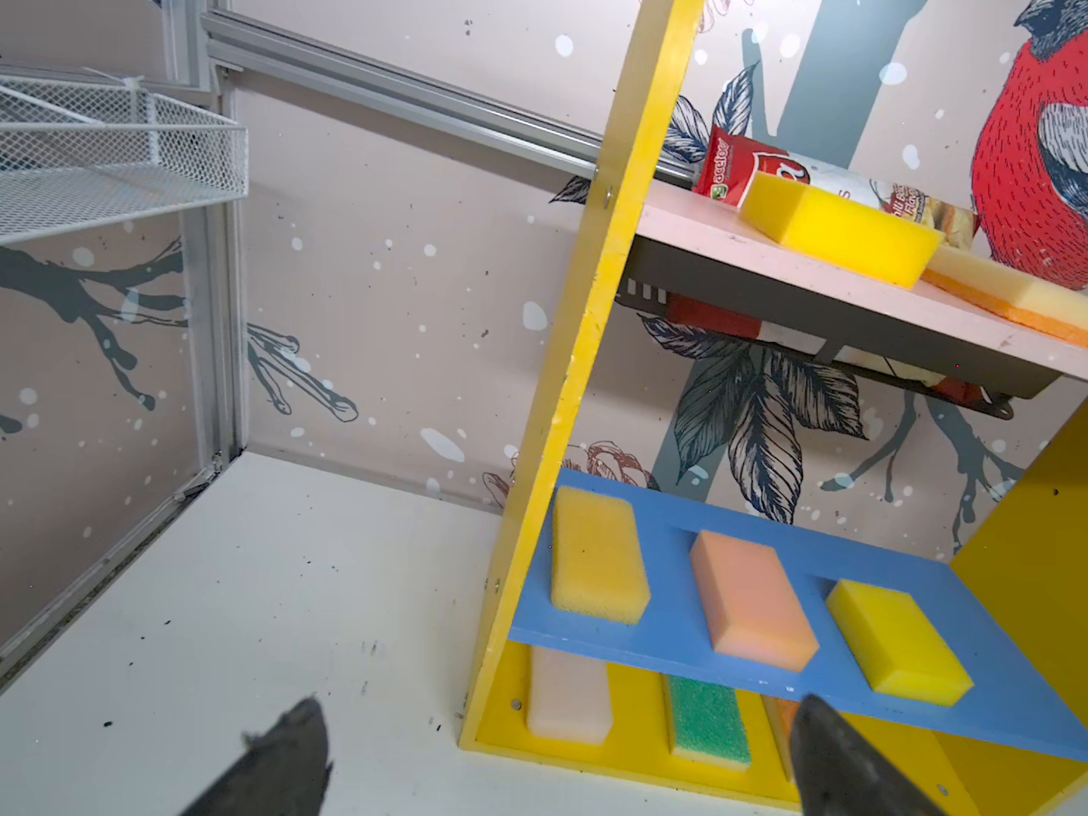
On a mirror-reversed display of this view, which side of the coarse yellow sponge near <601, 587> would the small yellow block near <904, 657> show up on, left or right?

left

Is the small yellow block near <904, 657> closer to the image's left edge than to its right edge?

no

